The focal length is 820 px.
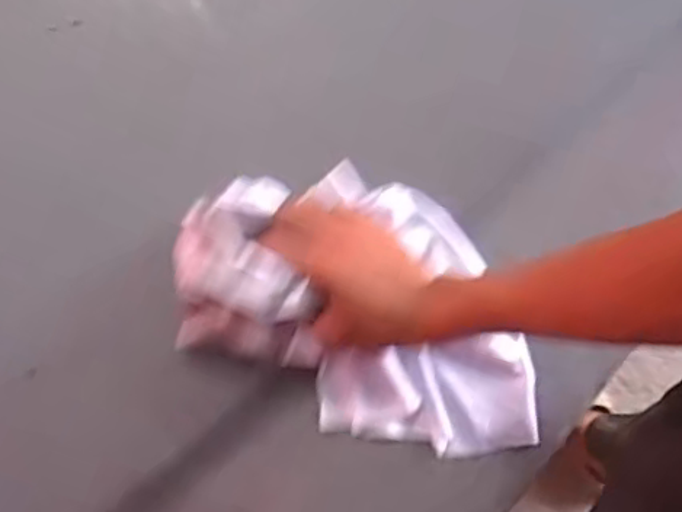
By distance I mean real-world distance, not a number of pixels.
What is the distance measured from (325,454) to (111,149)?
32.1cm

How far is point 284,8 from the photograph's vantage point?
2.288 feet

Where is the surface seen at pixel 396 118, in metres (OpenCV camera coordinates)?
(0.048, -0.119, 0.710)

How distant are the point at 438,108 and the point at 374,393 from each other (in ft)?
0.811

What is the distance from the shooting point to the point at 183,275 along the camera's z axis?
0.598 m

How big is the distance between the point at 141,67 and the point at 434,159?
0.265 meters

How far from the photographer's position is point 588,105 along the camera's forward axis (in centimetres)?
67.8

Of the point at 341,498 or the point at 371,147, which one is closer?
the point at 341,498

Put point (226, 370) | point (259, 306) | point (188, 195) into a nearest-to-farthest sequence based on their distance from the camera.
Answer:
point (259, 306) < point (226, 370) < point (188, 195)

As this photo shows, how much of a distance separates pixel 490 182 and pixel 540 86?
0.092 m

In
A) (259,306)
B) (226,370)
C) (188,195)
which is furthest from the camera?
(188,195)

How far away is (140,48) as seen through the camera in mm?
704

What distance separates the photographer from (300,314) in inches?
23.72

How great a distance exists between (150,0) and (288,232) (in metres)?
0.245

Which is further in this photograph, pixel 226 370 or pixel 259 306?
pixel 226 370

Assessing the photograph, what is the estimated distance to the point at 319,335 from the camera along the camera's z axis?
619 millimetres

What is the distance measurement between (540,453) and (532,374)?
0.205 ft

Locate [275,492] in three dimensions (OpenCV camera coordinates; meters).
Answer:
(-0.052, 0.189, 0.656)

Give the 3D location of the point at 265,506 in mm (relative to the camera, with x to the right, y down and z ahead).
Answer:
(-60, 200, 655)

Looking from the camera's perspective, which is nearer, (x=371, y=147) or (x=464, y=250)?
(x=464, y=250)

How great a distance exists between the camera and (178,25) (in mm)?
698

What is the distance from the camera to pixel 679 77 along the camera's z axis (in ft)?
2.284

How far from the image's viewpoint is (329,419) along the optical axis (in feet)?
2.151
